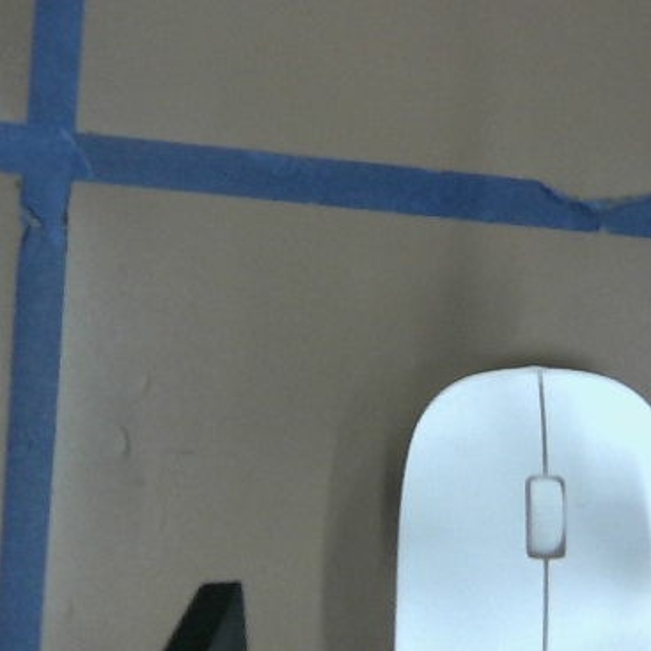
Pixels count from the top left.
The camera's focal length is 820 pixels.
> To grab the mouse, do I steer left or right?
Right
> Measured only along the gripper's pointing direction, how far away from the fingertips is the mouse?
0.5cm
